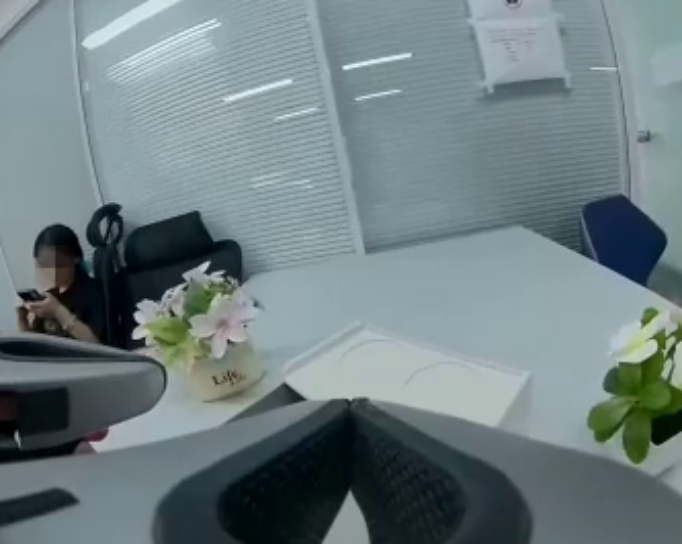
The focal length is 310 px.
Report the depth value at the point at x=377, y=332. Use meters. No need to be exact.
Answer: 0.42 m or so.
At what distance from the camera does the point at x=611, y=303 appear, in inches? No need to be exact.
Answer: I'd estimate 17 in.
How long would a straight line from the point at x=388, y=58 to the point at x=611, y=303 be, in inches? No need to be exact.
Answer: Approximately 38 in.
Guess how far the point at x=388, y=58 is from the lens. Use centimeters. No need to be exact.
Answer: I'd say 90 cm.
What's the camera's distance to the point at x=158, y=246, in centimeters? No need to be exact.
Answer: Looks like 107 cm.
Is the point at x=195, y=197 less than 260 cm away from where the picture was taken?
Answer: Yes.
